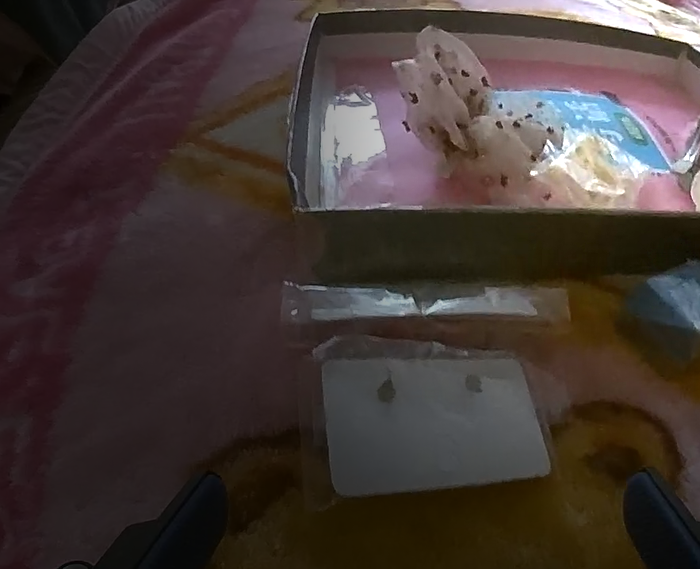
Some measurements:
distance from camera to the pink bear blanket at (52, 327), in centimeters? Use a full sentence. Seen from the camera, the pink bear blanket at (52, 327) lies at a depth of 18.8 centimetres.
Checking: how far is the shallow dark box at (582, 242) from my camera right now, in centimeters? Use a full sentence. The shallow dark box at (582, 242) is at a depth of 16.3 centimetres.
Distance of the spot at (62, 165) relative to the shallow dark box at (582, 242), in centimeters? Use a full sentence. The shallow dark box at (582, 242) and the spot at (62, 165) sit about 30.7 centimetres from each other.
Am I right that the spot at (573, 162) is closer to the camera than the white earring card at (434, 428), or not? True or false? False
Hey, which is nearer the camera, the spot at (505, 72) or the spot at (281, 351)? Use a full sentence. In this photo, of the spot at (505, 72) and the spot at (281, 351), the one closer to the camera is the spot at (281, 351).
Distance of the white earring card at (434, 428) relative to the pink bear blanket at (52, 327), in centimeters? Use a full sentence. Measured point to point, the pink bear blanket at (52, 327) and the white earring card at (434, 428) are 16.9 centimetres apart.
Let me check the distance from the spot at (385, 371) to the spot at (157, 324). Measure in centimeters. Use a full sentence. The Euclidean distance from the spot at (385, 371) to the spot at (157, 324) measures 9.7 centimetres.
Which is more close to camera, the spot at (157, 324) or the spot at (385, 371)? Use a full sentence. Depth-wise, of the spot at (157, 324) and the spot at (385, 371), the nearer is the spot at (385, 371).
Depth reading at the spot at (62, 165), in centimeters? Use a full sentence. The camera sees the spot at (62, 165) at a depth of 27.9 centimetres.
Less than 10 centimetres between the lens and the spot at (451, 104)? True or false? False
